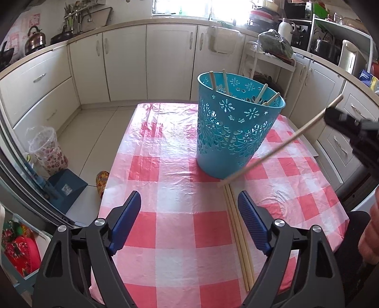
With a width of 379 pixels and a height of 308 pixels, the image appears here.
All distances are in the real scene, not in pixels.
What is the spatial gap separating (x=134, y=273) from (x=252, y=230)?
16.2 cm

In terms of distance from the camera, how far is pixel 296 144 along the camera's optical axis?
0.36 metres

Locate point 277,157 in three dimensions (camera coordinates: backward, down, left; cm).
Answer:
(-31.4, 0.8, -22.1)

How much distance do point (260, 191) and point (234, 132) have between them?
143 mm

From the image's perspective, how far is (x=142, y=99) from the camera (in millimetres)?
1182

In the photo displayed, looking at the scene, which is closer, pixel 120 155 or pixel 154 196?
pixel 154 196

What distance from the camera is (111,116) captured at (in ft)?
3.66

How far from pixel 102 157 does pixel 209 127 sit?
84.5cm

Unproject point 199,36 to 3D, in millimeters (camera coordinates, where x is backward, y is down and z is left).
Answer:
(-800, -847, -79)

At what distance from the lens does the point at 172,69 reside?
0.99m

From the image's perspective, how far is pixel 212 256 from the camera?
0.532ft

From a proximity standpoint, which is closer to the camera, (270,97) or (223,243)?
(223,243)

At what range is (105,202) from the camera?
198mm

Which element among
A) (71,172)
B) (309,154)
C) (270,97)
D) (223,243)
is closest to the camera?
(223,243)

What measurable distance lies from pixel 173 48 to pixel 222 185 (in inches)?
41.33

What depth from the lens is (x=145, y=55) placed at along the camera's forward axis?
0.89 m

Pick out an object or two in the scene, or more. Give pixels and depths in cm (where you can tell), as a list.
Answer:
- blue perforated basket (234, 132): 17.7 cm
- floor bin (47, 152)
- checked tablecloth (166, 227): 18.9 cm

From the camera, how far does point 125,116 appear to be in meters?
1.13
